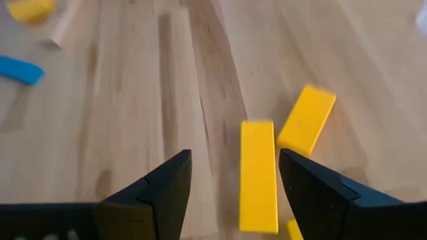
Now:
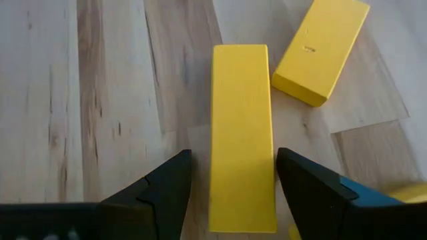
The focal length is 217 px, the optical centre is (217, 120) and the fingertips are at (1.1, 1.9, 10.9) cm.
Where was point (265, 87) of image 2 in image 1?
[271, 146]
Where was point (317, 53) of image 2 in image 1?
[303, 125]
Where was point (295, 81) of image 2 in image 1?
[290, 142]
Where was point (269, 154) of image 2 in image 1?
[274, 184]
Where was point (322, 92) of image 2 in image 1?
[306, 148]
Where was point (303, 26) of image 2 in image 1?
[295, 108]
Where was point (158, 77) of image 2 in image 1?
[209, 140]
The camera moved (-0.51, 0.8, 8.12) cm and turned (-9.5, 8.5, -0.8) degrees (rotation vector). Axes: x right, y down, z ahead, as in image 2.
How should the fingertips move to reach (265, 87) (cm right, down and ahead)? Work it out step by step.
In image 1: (271, 146)
Lens distortion: small
Corrected for the turn = (271, 146) rotated by (9.5, -8.5, 0.8) degrees = (237, 110)
Shift in x = 237 - 265 = -28 px
Pixels from centre = 237 - 217 = 20 px
Depth = (focal length · move right - pixels from centre · move ahead) / shift = (217 · (-0.51) - 20 · 8.12) / (-28) = (-110.67 - 162.4) / (-28) = -273.07 / (-28) = 9.8 cm
Right of the camera = (x - centre x) · depth / focal length = (265 - 217) · 9.8 / 217 = 2.2 cm
Down from the camera = (y - centre y) · depth / focal length = (87 - 120) · 9.8 / 217 = -1.5 cm
From the fingertips = (right, down, depth) - fingertips = (2.2, -1.5, 9.8) - (1.1, 1.9, 10.9) = (1.1, -3.4, -1.1) cm
Between the fingers? no
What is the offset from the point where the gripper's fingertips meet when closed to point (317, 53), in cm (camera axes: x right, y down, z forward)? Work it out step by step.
In image 1: (303, 125)
Lens distortion: small
Corrected for the turn = (303, 125) rotated by (9.5, -8.5, 0.8) degrees = (268, 90)
Shift in x = 268 - 317 = -49 px
Pixels from centre = 268 - 217 = 51 px
Depth = (focal length · move right - pixels from centre · move ahead) / shift = (217 · (-0.51) - 51 · 8.12) / (-49) = (-110.67 - 414.12) / (-49) = -524.79 / (-49) = 10.7 cm
Right of the camera = (x - centre x) · depth / focal length = (317 - 217) · 10.7 / 217 = 4.9 cm
Down from the camera = (y - centre y) · depth / focal length = (53 - 120) · 10.7 / 217 = -3.3 cm
From the fingertips = (right, down, depth) - fingertips = (4.9, -3.3, 10.7) - (1.1, 1.9, 10.9) = (3.8, -5.2, -0.2) cm
Between the fingers? no
